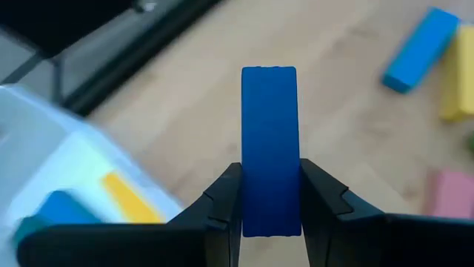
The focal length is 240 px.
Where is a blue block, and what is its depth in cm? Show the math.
Location: (270, 142)
Edges: (268, 67), (272, 235)
Size in pixels = sqrt((272 - 268)**2 + (235 - 67)**2) = 168 px
True size ~ 6.7 cm
Depth = focal length * true size / size in pixels = 240 * 6.7 / 168 = 9.6 cm
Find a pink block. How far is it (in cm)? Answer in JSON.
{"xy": [453, 206], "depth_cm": 17.5}
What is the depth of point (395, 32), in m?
0.22
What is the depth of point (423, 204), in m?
0.19
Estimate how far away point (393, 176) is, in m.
0.20
